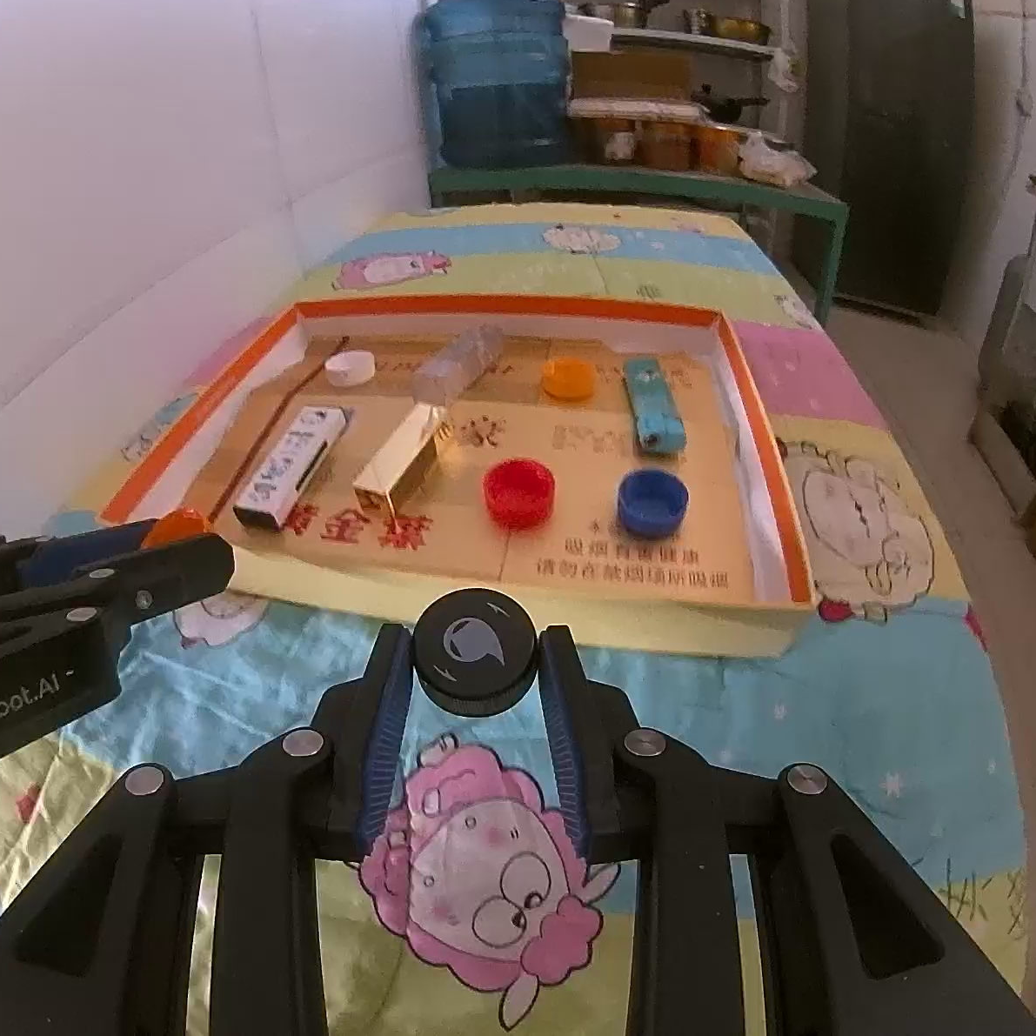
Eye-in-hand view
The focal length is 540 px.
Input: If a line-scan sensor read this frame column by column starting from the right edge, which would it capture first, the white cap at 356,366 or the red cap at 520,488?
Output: The red cap
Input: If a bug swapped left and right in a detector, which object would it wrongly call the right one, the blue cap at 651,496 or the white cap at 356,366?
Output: The white cap
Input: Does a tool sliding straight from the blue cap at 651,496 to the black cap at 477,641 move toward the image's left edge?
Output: Yes
